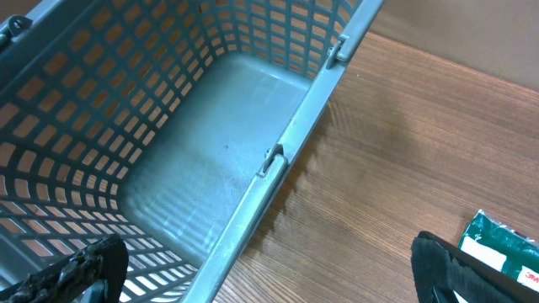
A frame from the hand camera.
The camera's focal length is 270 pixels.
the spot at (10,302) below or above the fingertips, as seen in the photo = below
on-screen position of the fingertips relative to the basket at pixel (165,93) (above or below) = below
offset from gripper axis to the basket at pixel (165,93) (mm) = left by 169, then down by 36
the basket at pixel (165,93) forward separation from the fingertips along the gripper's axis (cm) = 36.7
